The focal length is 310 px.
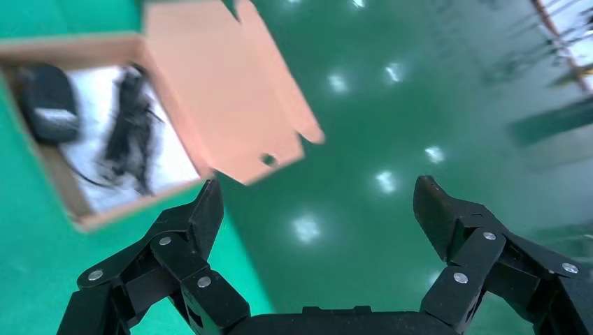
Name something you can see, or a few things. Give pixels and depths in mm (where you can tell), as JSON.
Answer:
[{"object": "cable", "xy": [133, 125]}, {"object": "mouse", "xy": [46, 103], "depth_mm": 388}]

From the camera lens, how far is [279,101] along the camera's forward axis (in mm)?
552

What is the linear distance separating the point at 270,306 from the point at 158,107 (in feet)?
1.232

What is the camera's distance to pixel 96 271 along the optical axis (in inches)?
3.51

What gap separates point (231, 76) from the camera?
515 mm

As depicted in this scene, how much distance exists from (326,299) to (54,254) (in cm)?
43.9

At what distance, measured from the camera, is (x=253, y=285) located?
0.496 meters

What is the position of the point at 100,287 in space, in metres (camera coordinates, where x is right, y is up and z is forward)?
(-0.054, -0.032, 0.082)

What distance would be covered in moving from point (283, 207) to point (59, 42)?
42.9 cm

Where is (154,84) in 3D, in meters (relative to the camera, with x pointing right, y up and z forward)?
(-0.235, 0.142, 0.494)

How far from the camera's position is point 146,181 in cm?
45.2

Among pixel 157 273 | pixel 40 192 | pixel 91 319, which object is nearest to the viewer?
pixel 91 319

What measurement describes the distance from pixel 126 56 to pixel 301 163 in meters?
0.374

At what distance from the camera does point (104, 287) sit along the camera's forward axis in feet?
0.270

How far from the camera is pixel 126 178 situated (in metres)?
0.440

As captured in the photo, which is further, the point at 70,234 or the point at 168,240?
the point at 70,234

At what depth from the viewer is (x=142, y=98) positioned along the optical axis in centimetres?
48.6

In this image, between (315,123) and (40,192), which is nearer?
(40,192)
